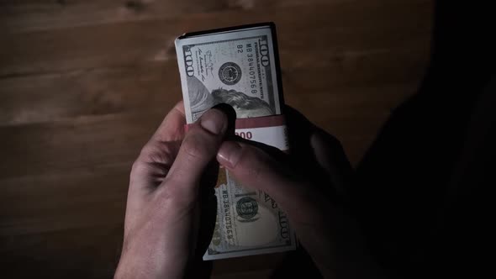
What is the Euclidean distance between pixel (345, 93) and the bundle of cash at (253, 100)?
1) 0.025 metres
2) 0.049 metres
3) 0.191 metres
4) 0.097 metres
4)
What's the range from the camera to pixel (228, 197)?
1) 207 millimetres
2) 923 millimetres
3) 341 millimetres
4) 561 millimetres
3)
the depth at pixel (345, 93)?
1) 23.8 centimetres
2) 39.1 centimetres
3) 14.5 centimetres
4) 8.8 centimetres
2)
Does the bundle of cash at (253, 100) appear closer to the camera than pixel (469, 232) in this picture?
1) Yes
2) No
1)
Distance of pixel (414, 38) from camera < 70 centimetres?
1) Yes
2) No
1)
